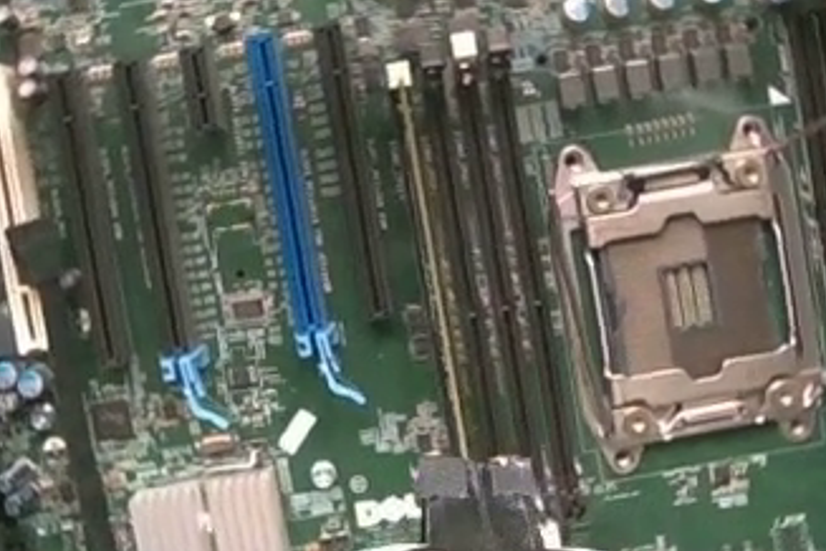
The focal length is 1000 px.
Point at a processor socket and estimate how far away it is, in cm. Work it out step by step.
Position in the image: (680, 264)
Opposite edges: (663, 164), (711, 430)
Apparent size = √((711 - 663)² + (430 - 164)²) = 270 px
Physical size ≈ 8.3 cm
Distance from the camera = focal length × physical size / apparent size = 1000 × 8.3 / 270 = 30.7 cm
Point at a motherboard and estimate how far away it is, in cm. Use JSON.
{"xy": [546, 163], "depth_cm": 30.8}
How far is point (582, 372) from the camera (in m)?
0.308
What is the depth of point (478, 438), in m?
0.306
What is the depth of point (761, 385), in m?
0.304
